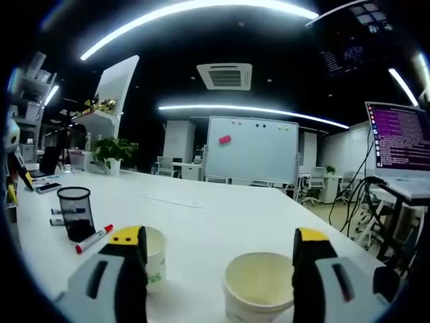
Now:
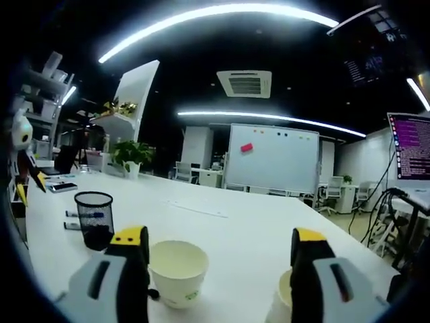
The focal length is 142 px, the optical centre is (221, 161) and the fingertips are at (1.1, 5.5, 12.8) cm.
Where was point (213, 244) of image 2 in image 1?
[192, 235]
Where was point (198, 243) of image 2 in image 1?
[176, 233]
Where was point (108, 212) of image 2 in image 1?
[87, 206]
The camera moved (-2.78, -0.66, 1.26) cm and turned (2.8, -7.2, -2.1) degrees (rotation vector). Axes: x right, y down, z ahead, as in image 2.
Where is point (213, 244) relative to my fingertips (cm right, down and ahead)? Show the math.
Match in image 1: (192, 235)
Lens distortion: too large to triangulate
Estimated depth: about 29.5 cm
Right of the camera: about -1.9 cm
Down from the camera: about 19.6 cm
Offset = (right, down, depth) - fingertips = (-1.9, 19.6, 29.5) - (1.1, 5.5, 12.8) = (-3.0, 14.1, 16.7) cm
Would closing now pinch that exact spot? no
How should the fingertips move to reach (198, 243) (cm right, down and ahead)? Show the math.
Match in image 1: (176, 233)
Lens distortion: too large to triangulate
Estimated depth: about 29.2 cm
Right of the camera: about -5.4 cm
Down from the camera: about 19.2 cm
Offset = (right, down, depth) - fingertips = (-5.4, 19.2, 29.2) - (1.1, 5.5, 12.8) = (-6.5, 13.7, 16.4) cm
Would closing now pinch that exact spot? no
